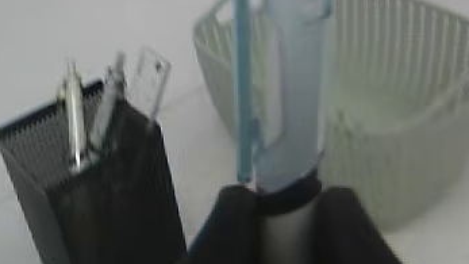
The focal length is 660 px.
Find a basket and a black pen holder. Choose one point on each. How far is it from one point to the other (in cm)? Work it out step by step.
Basket: at (416, 67), depth ≈ 53.5 cm
Black pen holder: at (104, 222), depth ≈ 37.8 cm
Difference across the image ≈ 22.8 cm
Depth difference = 53.5 − 37.8 = 15.7 cm
Straight-line distance = √(difference across the image² + depth difference²) = √(22.8² + 15.7²) = 27.7 cm
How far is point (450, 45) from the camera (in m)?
0.501
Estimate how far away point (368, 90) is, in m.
0.572
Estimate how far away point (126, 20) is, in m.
0.719
